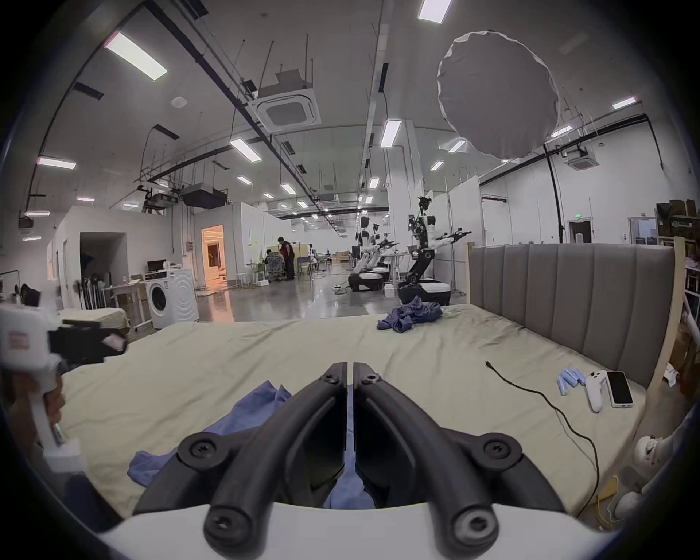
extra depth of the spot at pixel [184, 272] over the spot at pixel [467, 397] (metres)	2.06
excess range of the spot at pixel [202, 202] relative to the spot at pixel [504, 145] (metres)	5.25
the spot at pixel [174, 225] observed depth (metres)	5.97
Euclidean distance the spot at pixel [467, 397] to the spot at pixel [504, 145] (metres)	1.34
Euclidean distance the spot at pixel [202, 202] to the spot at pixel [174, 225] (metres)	1.55
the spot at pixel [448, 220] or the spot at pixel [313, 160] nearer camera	spot at pixel [448, 220]
